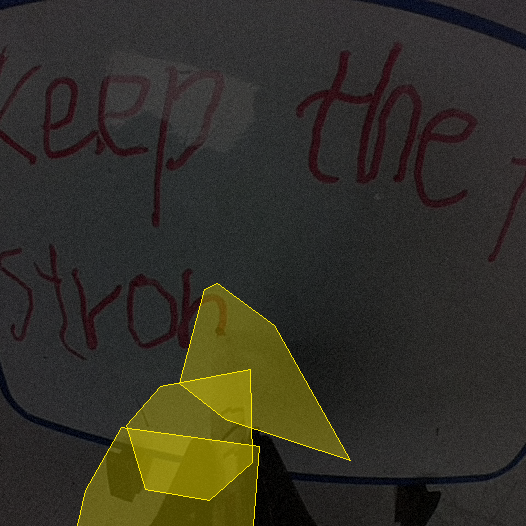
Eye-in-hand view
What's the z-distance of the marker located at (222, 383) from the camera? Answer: It's 0.115 meters away.
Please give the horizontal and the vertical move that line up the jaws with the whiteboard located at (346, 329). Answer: It needs 0.042 meters right and 0.008 meters up.
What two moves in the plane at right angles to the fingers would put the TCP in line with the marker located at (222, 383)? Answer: Shift 0.004 meters left and 0.003 meters up.
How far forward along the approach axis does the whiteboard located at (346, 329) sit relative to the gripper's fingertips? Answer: About 0.048 meters along the axis.
